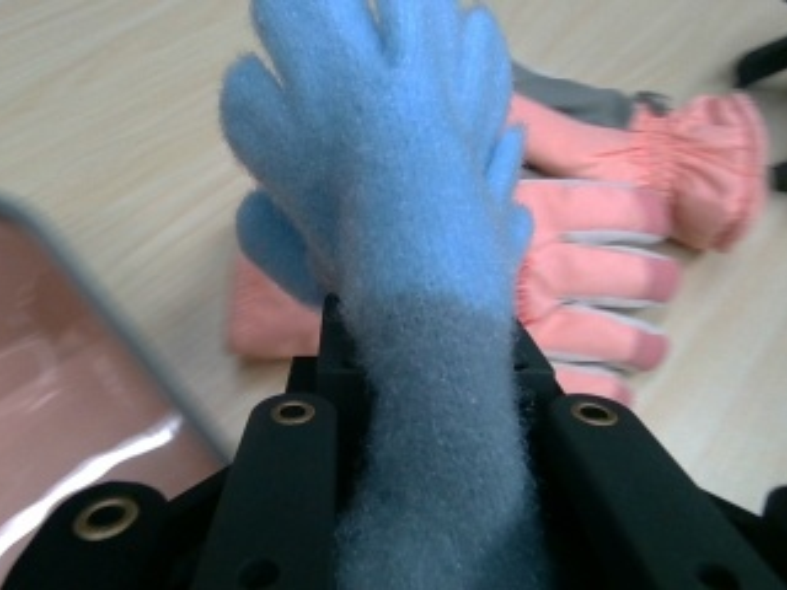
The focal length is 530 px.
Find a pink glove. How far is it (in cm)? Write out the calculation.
Pixel: (687, 153)
Endpoints: (544, 172), (763, 172)
Size in the image = 763 - 544 = 219 px
True size ≈ 10.8 cm
Depth = focal length · true size / size in the image = 530 · 10.8 / 219 = 26.1 cm
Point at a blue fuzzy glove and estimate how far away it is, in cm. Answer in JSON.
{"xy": [384, 222], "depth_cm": 8.5}
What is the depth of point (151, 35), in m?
0.341
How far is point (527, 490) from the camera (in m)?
0.072
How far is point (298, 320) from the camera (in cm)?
21.7
